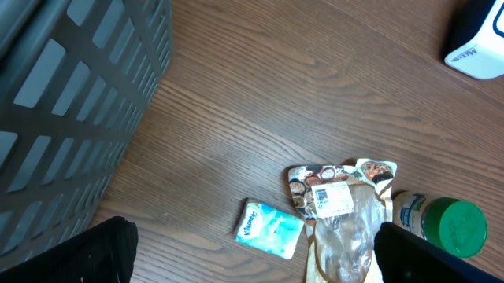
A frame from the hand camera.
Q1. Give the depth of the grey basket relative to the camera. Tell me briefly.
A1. The grey basket has a depth from the camera of 12.5 cm.

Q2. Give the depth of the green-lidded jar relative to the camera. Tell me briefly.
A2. The green-lidded jar has a depth from the camera of 28.8 cm.

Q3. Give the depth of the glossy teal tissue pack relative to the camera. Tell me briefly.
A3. The glossy teal tissue pack has a depth from the camera of 30.9 cm.

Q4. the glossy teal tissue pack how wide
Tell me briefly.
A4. To grasp the glossy teal tissue pack, the gripper must open about 5.1 cm.

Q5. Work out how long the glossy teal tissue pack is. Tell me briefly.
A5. Taking its longest dimension, the glossy teal tissue pack measures about 7.4 cm.

